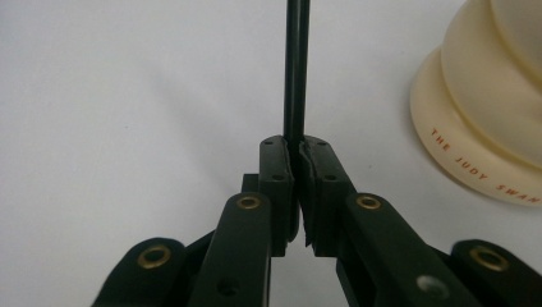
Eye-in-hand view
The depth of pixel (276, 77) is 17.7 centimetres.
In this image, the depth of pixel (183, 45) is roughly 18.8 centimetres.
In camera coordinates, pixel (177, 212) has a depth of 13.7 centimetres.
The straight-line distance between pixel (177, 212) and pixel (315, 187) is 8.7 centimetres.
